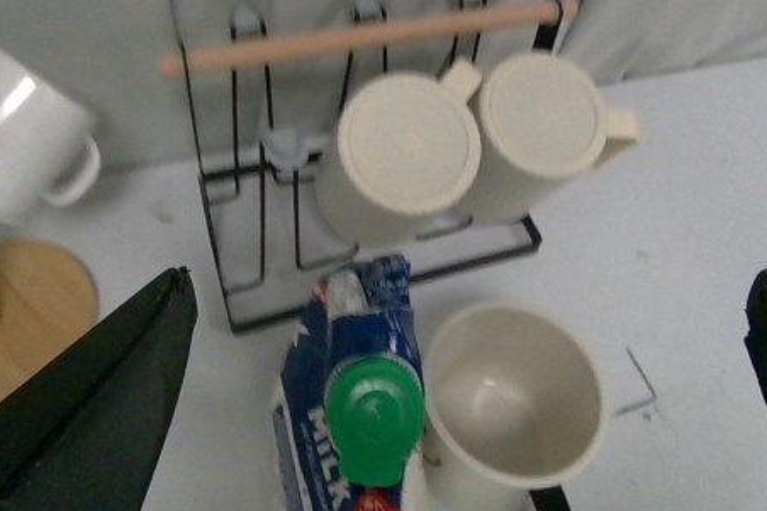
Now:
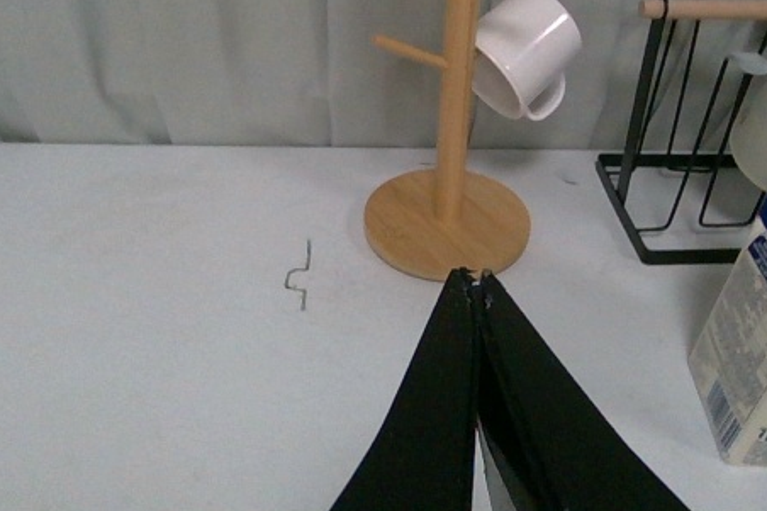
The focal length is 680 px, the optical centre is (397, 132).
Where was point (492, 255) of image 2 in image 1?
hidden
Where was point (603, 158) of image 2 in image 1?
[205, 179]
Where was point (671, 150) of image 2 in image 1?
hidden
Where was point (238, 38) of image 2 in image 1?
out of view
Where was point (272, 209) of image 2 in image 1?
out of view
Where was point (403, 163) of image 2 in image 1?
out of view
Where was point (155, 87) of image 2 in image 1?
out of view
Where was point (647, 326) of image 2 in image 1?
[223, 435]
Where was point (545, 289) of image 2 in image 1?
hidden
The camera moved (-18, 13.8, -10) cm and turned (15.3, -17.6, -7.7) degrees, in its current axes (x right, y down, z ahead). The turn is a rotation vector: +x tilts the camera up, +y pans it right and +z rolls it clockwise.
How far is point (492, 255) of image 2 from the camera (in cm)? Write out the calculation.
Same point in image 1: hidden, so can't triangulate
Depth by eye ≈ 48.2 cm
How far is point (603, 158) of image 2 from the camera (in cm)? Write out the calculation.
Same point in image 1: (205, 179)
Lens distortion: small
Corrected for the turn = (205, 179) rotated by (-15.3, 17.6, 7.7) degrees = (398, 352)
Parallax in x = 398 − 603 = -205 px
Pixels from centre = 398 − 397 = 1 px
Depth = (focal length × move right − pixels from centre × move ahead) ÷ parallax = (680 × (-18) − 1 × (-10)) ÷ (-205) = (-12240 − (-10)) ÷ (-205) = -12230 ÷ (-205) = 59.7 cm
